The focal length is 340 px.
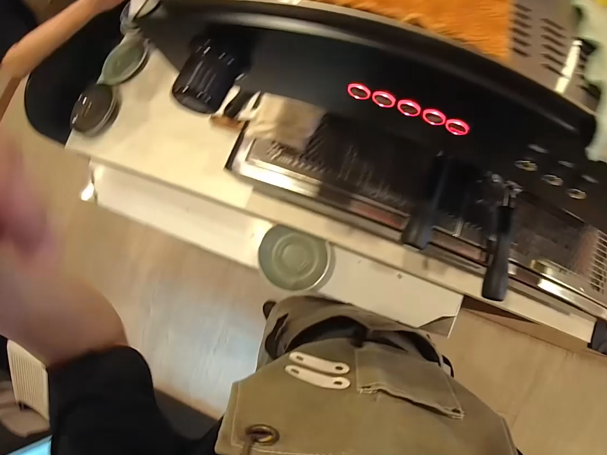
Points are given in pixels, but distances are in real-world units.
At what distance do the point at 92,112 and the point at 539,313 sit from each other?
1105 millimetres

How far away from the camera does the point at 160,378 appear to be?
151.8cm

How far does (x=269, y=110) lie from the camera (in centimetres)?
49.0

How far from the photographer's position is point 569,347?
123.4 centimetres

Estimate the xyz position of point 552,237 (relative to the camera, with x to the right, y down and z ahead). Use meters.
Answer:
(0.393, 0.006, 0.430)

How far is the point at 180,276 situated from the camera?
1.556 m

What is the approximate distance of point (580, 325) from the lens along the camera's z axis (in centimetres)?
50.8

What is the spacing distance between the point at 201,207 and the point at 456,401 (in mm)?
637

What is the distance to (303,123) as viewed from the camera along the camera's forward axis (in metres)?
0.467

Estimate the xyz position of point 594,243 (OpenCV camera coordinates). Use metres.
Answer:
(0.487, 0.014, 0.413)

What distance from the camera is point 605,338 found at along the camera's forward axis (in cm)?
48.4

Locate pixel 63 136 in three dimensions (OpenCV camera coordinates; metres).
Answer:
(-0.634, -0.258, 0.714)

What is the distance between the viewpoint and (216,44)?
0.784ft

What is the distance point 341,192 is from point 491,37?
1.099ft

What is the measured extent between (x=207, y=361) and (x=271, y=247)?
1.105m

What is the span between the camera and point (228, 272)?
153.7 cm
